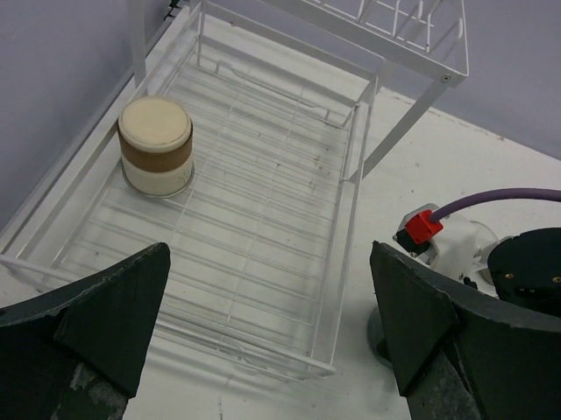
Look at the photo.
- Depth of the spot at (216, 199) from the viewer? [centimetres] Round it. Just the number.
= 45
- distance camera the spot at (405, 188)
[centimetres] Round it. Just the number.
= 55
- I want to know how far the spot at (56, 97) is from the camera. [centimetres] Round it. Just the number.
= 40
